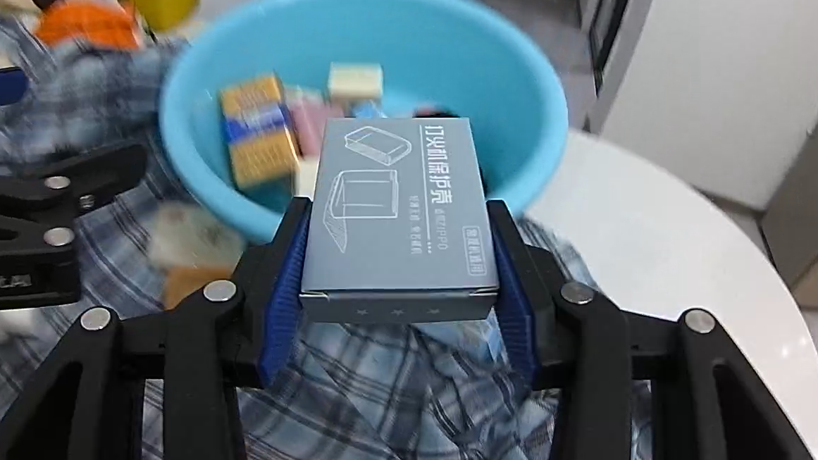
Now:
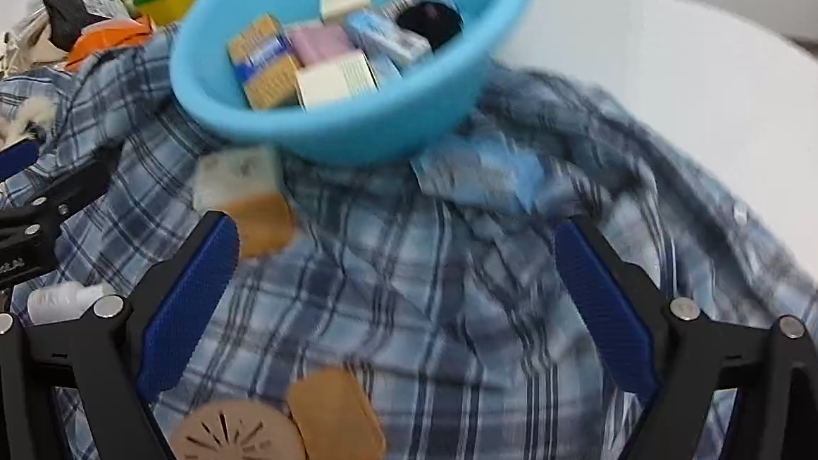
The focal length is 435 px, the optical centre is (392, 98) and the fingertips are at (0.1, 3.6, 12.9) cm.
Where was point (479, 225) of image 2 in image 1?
[442, 360]
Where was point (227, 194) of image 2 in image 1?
[186, 254]
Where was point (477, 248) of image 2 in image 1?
[435, 381]
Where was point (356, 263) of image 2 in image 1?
[316, 370]
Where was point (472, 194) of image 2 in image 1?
[444, 332]
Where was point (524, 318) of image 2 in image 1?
[472, 456]
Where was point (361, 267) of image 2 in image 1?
[320, 375]
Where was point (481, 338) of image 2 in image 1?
out of view
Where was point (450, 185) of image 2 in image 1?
[424, 318]
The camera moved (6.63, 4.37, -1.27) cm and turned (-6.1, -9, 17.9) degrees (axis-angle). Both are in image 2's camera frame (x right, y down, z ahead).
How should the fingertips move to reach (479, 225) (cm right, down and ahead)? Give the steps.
Same point in image 1: (442, 360)
Lens distortion: too large to triangulate
Estimated depth ≈ 27.0 cm
Right of the camera ≈ 5.6 cm
Down from the camera ≈ 8.2 cm
From the fingertips = (right, down, depth) - fingertips = (5.6, 8.2, 27.0) - (0.1, 3.6, 12.9) = (5.5, 4.6, 14.1) cm
Between the fingers? no
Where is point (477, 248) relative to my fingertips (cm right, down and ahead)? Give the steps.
Same point in image 1: (435, 381)
Lens distortion: too large to triangulate
Estimated depth ≈ 26.3 cm
Right of the camera ≈ 5.4 cm
Down from the camera ≈ 9.6 cm
From the fingertips = (right, down, depth) - fingertips = (5.4, 9.6, 26.3) - (0.1, 3.6, 12.9) = (5.3, 6.0, 13.4) cm
Between the fingers? no
